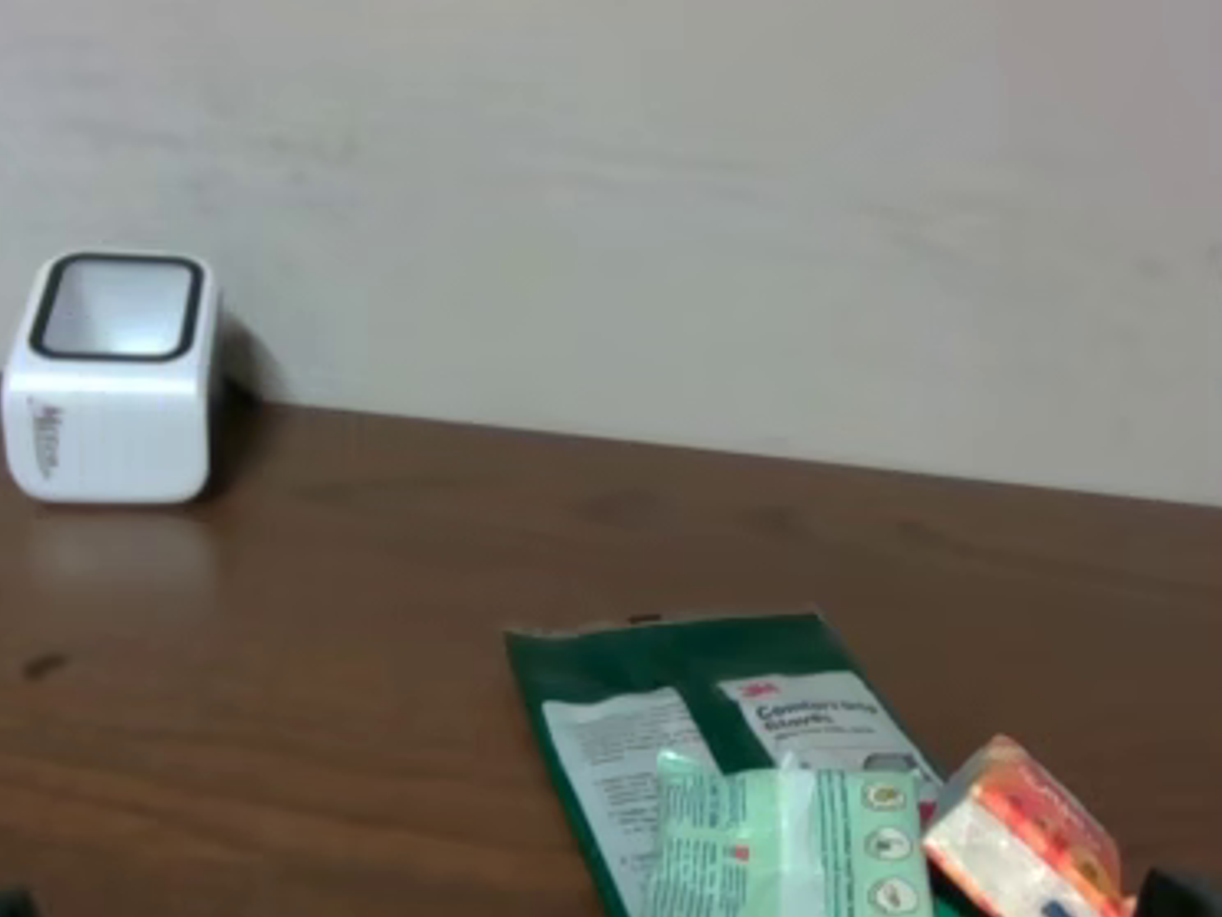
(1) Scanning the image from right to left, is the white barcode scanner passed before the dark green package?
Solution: no
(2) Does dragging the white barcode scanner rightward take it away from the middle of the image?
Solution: no
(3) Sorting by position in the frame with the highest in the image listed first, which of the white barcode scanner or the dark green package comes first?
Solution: the white barcode scanner
